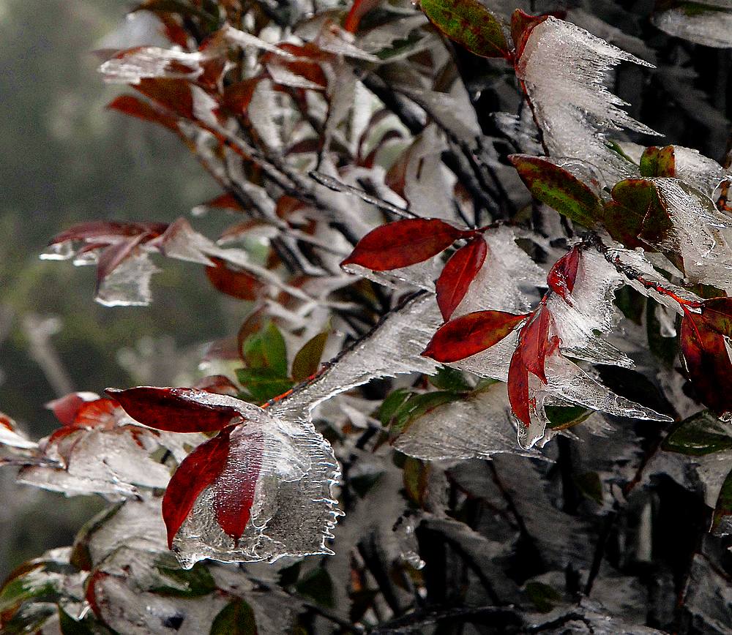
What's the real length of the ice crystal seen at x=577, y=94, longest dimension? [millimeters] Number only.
67
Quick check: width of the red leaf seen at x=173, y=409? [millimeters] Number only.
16
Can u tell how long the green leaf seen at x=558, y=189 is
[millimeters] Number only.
40
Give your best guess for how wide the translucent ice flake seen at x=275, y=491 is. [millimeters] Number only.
60
